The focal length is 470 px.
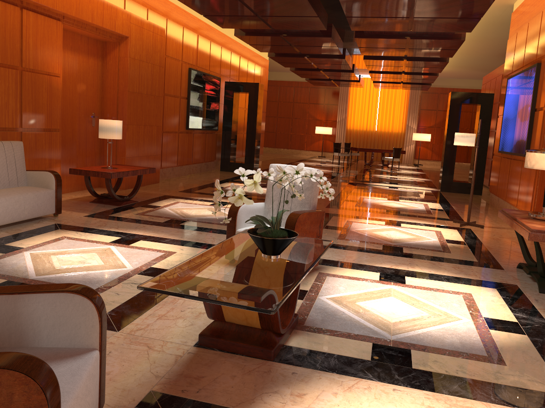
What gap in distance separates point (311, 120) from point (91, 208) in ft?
60.3

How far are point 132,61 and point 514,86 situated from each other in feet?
22.7

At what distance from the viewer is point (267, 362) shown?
8.78 feet

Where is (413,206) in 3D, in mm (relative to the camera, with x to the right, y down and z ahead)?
(2718, 409, 9070)

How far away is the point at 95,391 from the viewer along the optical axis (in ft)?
6.18

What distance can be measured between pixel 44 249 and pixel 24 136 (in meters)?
2.50

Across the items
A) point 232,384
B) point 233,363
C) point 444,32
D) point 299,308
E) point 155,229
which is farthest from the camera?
point 444,32

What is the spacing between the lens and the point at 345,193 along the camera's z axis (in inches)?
408

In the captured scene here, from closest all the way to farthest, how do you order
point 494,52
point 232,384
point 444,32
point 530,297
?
point 232,384 < point 530,297 < point 444,32 < point 494,52

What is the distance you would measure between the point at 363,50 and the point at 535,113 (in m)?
4.86

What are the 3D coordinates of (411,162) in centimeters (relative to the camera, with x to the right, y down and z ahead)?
(678, -112, 2296)

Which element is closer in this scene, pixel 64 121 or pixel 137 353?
pixel 137 353

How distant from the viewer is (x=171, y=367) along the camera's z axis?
254 cm

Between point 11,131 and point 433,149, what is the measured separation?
20.1 metres

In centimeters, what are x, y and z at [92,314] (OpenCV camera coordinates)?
(-75, 54, 196)

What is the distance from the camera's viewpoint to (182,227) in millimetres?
5943

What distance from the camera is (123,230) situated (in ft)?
18.2

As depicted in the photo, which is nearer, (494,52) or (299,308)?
(299,308)

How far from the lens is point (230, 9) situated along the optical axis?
8113 mm

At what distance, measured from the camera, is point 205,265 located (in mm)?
2766

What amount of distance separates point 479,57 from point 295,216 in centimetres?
1469

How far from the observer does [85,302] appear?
1.95 metres

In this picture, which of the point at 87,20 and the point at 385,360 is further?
the point at 87,20
